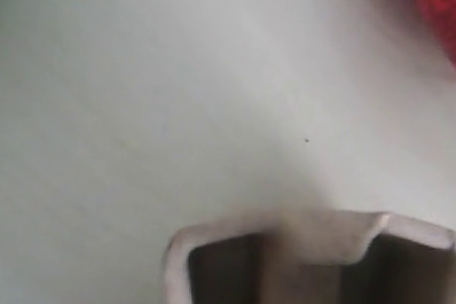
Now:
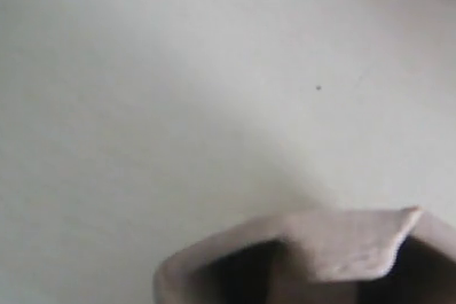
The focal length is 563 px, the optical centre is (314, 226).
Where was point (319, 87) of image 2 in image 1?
[308, 141]
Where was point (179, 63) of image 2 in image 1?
[192, 107]
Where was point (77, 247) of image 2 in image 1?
[81, 253]
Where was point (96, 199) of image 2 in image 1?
[105, 213]
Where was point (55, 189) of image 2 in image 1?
[70, 201]
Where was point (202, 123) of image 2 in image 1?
[205, 159]
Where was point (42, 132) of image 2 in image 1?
[66, 151]
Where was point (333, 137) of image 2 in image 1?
[316, 184]
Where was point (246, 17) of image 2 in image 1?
[255, 76]
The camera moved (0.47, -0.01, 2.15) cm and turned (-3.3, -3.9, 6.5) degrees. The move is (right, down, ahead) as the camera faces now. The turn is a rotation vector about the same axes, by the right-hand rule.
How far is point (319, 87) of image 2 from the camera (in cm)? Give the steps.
Match in image 1: (308, 141)
Lens distortion: small
Without the rotation = (308, 141) rotated by (3.3, 3.9, -6.5) degrees = (335, 107)
Shift in y = 107 − 87 = 20 px
Pixels from centre = 107 − 226 = -119 px
Depth = (focal length × move down − pixels from centre × move ahead) ÷ shift = (563 × (-0.01) − (-119) × 2.15) ÷ 20 = (-5.63 − (-255.85)) ÷ 20 = 250.22 ÷ 20 = 12.5 cm
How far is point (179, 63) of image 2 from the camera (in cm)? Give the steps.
Match in image 1: (192, 107)
Lens distortion: small
Without the rotation = (192, 107) rotated by (3.3, 3.9, -6.5) degrees = (216, 87)
Shift in x = 216 − 179 = 37 px
Pixels from centre = 216 − 314 = -98 px
Depth = (focal length × move right − pixels from centre × move ahead) ÷ shift = (563 × 0.47 − (-98) × 2.15) ÷ 37 = (264.61 − (-210.7)) ÷ 37 = 475.31 ÷ 37 = 12.8 cm
